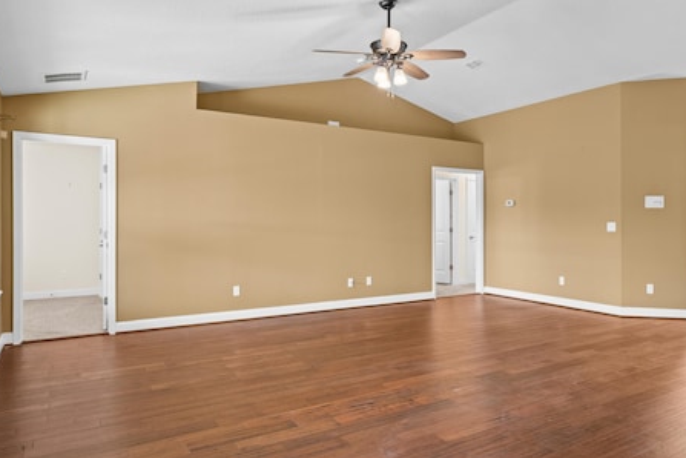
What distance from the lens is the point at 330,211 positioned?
21.9 ft

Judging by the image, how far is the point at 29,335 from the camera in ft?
18.2

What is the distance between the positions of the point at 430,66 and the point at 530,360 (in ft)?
13.5

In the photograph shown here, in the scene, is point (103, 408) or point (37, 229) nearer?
point (103, 408)

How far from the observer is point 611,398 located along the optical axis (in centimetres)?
319

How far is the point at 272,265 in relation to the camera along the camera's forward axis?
6.27 meters

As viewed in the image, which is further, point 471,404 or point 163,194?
point 163,194

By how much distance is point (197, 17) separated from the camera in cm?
388

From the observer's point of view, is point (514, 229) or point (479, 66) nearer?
point (479, 66)

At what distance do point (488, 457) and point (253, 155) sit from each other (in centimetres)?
459

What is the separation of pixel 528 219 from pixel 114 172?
5461 mm

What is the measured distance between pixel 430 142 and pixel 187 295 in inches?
161

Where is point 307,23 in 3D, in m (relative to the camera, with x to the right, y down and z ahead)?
(-0.30, -1.81, 4.35)

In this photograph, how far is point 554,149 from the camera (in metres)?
6.68

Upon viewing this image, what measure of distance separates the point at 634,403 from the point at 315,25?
3.89m

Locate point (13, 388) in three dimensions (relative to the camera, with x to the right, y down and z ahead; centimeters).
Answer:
(-239, 115, 386)

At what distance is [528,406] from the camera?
3.12 metres

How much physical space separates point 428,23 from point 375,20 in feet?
1.94

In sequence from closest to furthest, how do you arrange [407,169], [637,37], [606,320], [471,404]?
[471,404], [637,37], [606,320], [407,169]

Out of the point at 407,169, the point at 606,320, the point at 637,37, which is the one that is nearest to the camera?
the point at 637,37

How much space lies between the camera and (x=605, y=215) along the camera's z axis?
605cm

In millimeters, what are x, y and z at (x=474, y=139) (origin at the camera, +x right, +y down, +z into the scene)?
(2208, -1498, 8010)

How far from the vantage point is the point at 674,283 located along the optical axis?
5625mm
